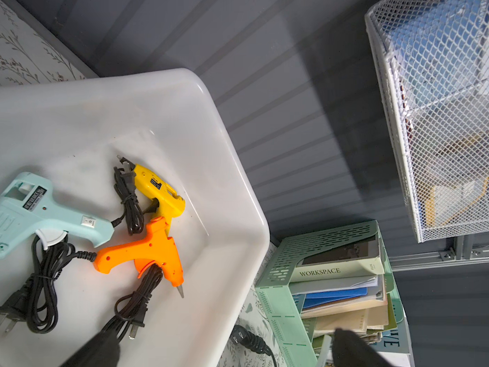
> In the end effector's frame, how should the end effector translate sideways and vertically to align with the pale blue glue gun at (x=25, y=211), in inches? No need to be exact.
left by 8 inches and down by 1 inch
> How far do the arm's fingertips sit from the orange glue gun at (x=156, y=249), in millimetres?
258 millimetres
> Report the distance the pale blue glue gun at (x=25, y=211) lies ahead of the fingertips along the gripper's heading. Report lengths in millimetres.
152 millimetres
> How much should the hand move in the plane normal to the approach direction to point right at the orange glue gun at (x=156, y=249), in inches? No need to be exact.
left by 4 inches and down by 4 inches
